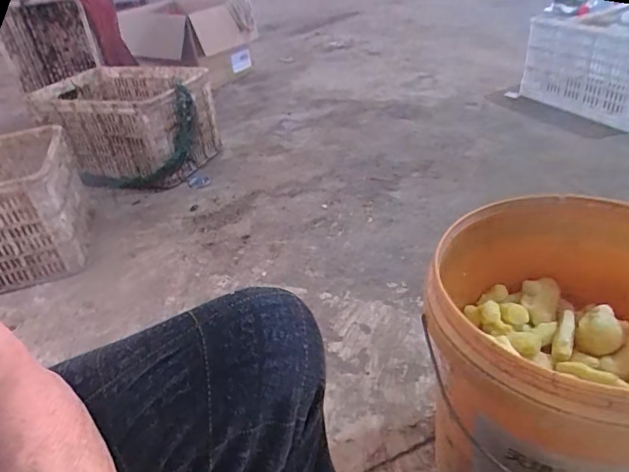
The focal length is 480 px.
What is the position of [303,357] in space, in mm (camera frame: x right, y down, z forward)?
(-8, 85, 334)

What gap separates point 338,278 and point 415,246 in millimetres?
197

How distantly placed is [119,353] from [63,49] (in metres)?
2.07

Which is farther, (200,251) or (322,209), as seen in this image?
(322,209)

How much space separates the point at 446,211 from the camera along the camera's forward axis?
130.5 centimetres

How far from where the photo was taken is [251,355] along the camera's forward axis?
0.32 m

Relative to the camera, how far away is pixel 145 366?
0.33 metres

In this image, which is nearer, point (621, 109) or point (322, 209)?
point (322, 209)

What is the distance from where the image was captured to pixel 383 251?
3.760 ft

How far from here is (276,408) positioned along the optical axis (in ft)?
1.07

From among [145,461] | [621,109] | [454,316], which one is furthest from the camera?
[621,109]

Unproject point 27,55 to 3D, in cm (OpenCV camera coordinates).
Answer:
(-121.0, -76.1, 201.6)

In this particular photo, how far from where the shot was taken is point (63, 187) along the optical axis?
47.14 inches

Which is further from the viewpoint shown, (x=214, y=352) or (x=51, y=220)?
(x=51, y=220)

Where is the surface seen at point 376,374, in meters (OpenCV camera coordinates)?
(0.111, 0.247, 0.857)

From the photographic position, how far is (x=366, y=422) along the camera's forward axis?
2.577 feet

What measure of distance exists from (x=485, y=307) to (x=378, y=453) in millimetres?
289

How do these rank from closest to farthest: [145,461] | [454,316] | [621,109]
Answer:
1. [145,461]
2. [454,316]
3. [621,109]

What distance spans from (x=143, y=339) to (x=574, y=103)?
76.51 inches

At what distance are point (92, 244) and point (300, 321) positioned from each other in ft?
3.61

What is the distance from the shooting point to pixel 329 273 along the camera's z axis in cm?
113.8

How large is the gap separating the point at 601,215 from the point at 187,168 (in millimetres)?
1230

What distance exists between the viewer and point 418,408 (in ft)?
2.62
